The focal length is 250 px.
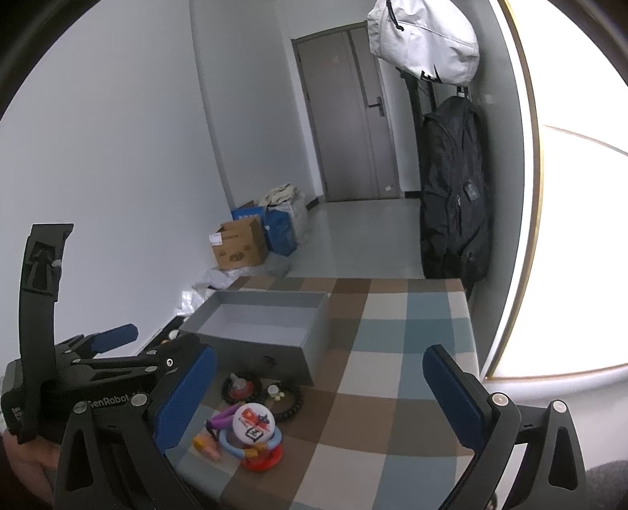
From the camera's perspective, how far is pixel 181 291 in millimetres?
1129

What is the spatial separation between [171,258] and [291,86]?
2124 millimetres

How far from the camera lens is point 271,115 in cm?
186.7

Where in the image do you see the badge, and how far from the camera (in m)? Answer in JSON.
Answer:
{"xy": [252, 422], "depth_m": 0.182}

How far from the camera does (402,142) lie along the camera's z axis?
2.14m

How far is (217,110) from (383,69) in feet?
5.38

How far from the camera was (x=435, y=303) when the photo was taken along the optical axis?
0.32 meters

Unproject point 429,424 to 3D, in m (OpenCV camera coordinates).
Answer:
(0.104, 0.151, 0.166)

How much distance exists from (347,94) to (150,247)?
7.309 feet

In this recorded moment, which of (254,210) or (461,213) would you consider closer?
(461,213)

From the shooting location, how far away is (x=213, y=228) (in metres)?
1.35

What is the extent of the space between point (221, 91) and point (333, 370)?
175.6 centimetres

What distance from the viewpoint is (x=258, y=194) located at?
1769mm

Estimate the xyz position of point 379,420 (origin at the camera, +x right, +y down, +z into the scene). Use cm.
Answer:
(6.0, 15.3, 18.7)

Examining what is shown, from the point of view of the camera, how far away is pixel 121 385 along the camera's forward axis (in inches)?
3.41

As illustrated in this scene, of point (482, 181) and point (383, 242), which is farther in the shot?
point (383, 242)

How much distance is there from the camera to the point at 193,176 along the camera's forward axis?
1.19m

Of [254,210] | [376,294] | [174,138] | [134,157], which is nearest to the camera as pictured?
[376,294]
